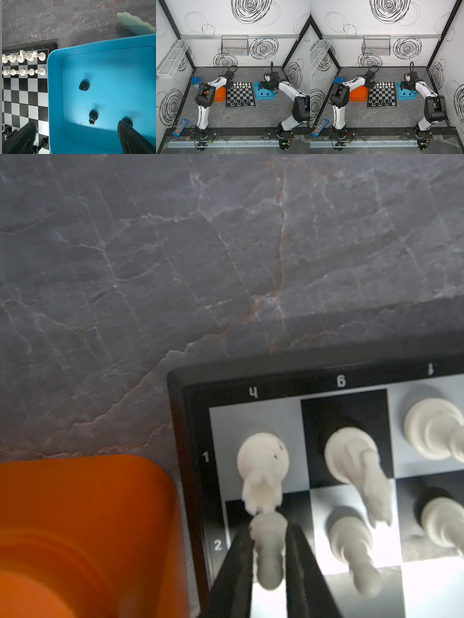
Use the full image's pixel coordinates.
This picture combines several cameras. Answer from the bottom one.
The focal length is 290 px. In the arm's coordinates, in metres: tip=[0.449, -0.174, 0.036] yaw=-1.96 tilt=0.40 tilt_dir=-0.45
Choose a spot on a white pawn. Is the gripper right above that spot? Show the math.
White pawn: pixel (268, 564)
Going straight down, the gripper lands at: (268, 539)
Gap right in the picture ~ 0.000 m
Gap up in the picture ~ -0.001 m
Picture right, in the arm's axes = (cos(yaw), sin(yaw)) = (cos(-1.96), sin(-1.96)) = (-0.379, -0.925)
Picture up, in the arm's axes = (-sin(yaw), cos(yaw)) = (0.925, -0.379)
Move = gap right * picture right + gap up * picture up = 0.000 * (-0.379, -0.925) + (-0.001) * (0.925, -0.379) = (-0.001, 0.000) m
Target = tip + move = (0.449, -0.174) + (-0.001, 0.000) = (0.448, -0.174) m
Distance to move = sqrt((-0.001)**2 + 0.000**2) = 0.001 m
Lined up (within 0.02 m)? 0.001 < 0.02, so yes
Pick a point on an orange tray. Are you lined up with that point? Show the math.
Orange tray: pixel (17, 535)
Going straight down, the gripper lands at: (268, 539)
Gap right in the picture ~ -0.061 m
Gap up in the picture ~ 0.016 m
Picture right, in the arm's axes = (cos(yaw), sin(yaw)) = (cos(-1.96), sin(-1.96)) = (-0.379, -0.925)
Picture up, in the arm's axes = (-sin(yaw), cos(yaw)) = (0.925, -0.379)
Move = gap right * picture right + gap up * picture up = -0.061 * (-0.379, -0.925) + 0.016 * (0.925, -0.379) = (0.038, 0.050) m
Target = tip + move = (0.449, -0.174) + (0.038, 0.050) = (0.487, -0.124) m
Distance to move = sqrt(0.038**2 + 0.050**2) = 0.063 m
Lined up (within 0.02 m)? 0.063 >= 0.02, so no
